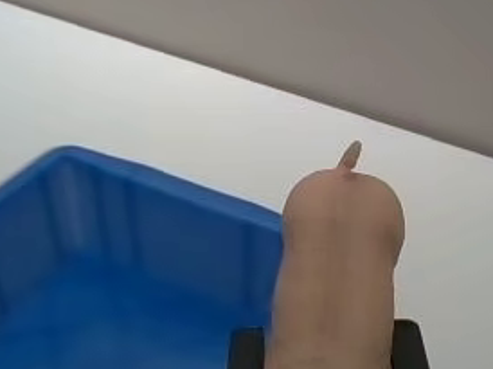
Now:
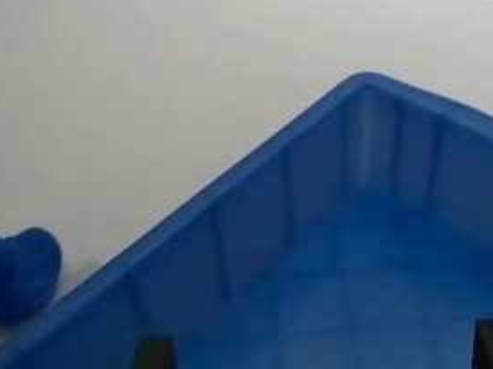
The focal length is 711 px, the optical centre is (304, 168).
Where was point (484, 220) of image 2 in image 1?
[182, 268]
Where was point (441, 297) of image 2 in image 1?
[144, 342]
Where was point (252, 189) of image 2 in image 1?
out of view
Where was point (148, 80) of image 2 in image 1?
out of view
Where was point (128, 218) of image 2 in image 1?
out of view
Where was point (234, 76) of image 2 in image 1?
out of view
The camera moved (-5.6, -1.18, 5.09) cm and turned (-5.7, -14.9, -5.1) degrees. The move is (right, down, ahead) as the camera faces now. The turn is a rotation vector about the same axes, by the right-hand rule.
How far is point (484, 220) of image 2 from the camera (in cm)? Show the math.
Same point in image 1: (182, 268)
Lens distortion: small
With the camera's turn undone = (182, 268) rotated by (5.7, 14.9, 5.1) degrees = (363, 193)
Disparity in x = 363 - 484 = -121 px
Pixels from centre = 363 - 304 = 59 px
Depth = (focal length * move right - pixels from centre * move ahead) / disparity = (711 * (-5.6) - 59 * 5.09) / (-121) = (-3981.6 - 300.31) / (-121) = -4281.91 / (-121) = 35.4 cm
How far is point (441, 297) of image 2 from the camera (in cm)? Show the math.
Same point in image 1: (144, 342)
Lens distortion: small
With the camera's turn undone = (144, 342) rotated by (5.7, 14.9, 5.1) degrees = (322, 259)
Disparity in x = 322 - 441 = -119 px
Pixels from centre = 322 - 304 = 18 px
Depth = (focal length * move right - pixels from centre * move ahead) / disparity = (711 * (-5.6) - 18 * 5.09) / (-119) = (-3981.6 - 91.62) / (-119) = -4073.22 / (-119) = 34.2 cm
